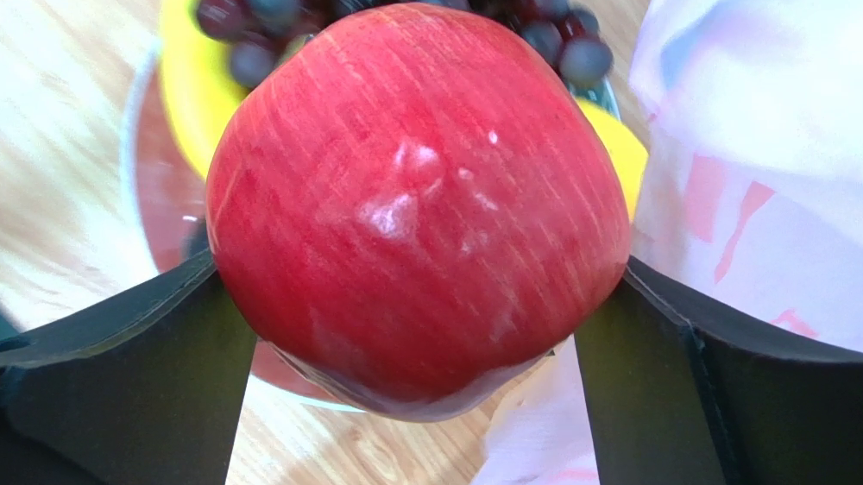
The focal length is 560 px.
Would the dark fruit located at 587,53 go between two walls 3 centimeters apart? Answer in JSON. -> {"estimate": true}
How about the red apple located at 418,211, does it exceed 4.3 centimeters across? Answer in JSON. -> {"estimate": true}
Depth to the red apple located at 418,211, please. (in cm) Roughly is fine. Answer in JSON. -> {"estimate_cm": 9}
